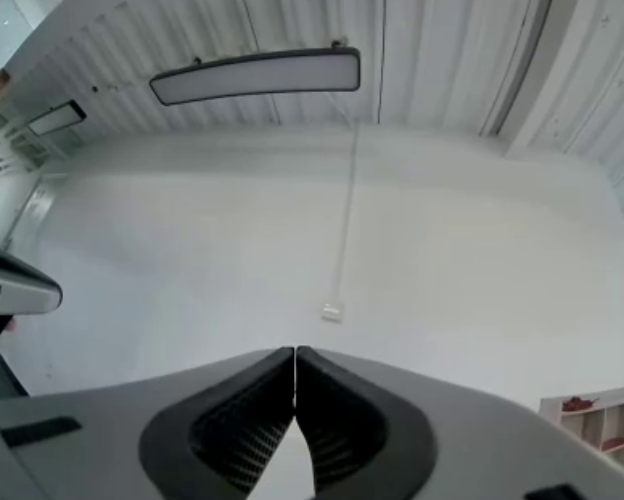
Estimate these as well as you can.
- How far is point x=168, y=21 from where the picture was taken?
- I'd estimate 95.6 cm.
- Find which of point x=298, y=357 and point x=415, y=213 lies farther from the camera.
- Farther: point x=415, y=213
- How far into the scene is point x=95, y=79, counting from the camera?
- 132.9 cm from the camera.
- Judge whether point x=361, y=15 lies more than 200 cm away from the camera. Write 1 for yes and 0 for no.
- 0
